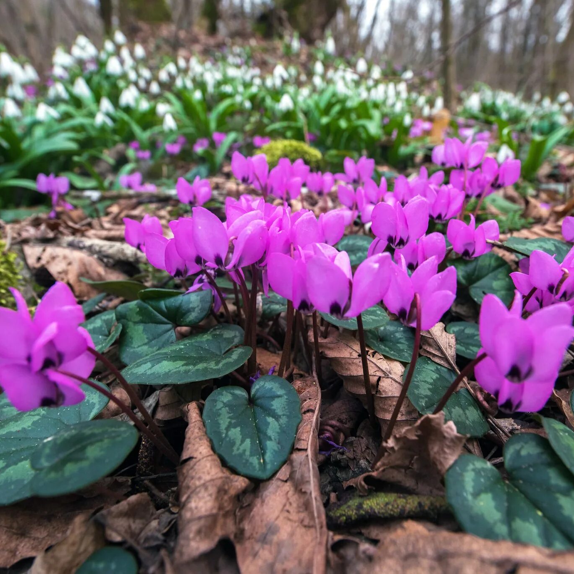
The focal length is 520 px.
What is the distance between the camera and the dark green leaf located at x=192, y=358 in cm? Reply in plain English. -> Roughly 17.4 cm.
Hey, which is nearer the camera, the dry brown leaf located at x=204, y=494 or the cyclamen flower stem located at x=407, y=373? Reply in plain English. -> Closer: the dry brown leaf
Distance of the surface at x=51, y=371 from the lens in cm? Reply in plain English. -> 12.8 cm or so.
